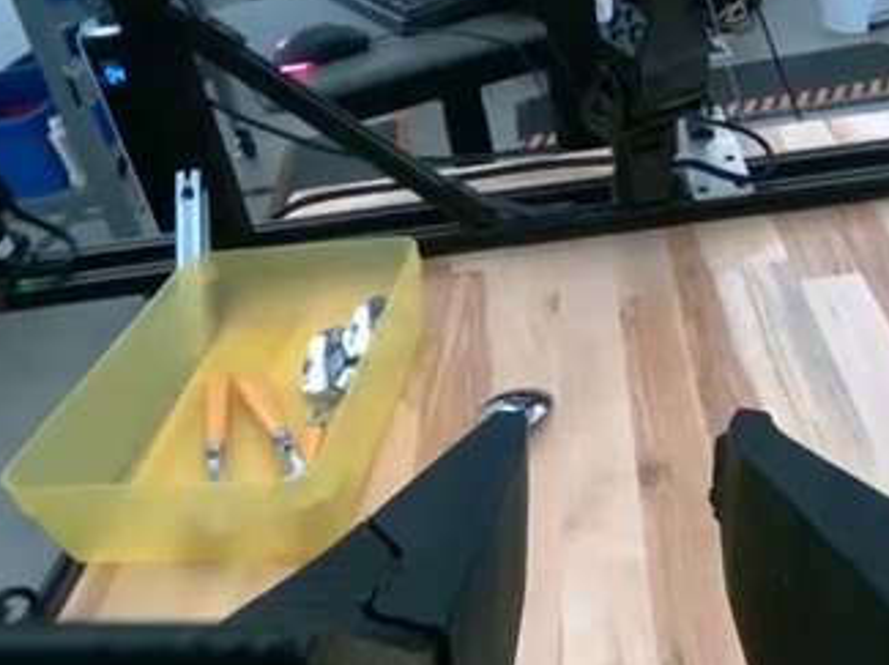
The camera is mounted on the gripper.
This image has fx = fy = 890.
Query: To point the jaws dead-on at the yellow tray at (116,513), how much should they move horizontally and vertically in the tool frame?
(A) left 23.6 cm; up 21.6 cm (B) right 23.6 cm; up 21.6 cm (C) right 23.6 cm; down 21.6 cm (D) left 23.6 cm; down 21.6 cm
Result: D
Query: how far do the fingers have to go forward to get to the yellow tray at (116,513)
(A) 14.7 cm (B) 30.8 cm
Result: B
